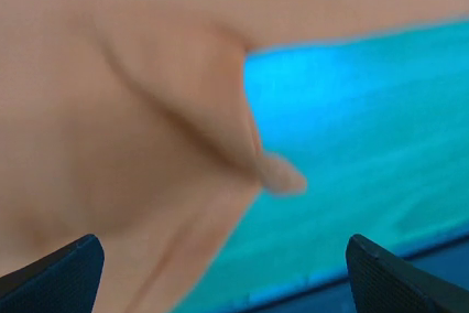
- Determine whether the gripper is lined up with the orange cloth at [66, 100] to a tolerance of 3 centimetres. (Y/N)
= N
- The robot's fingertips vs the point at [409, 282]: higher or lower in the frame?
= higher
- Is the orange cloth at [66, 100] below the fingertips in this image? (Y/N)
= N
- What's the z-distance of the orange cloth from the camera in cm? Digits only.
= 16.0
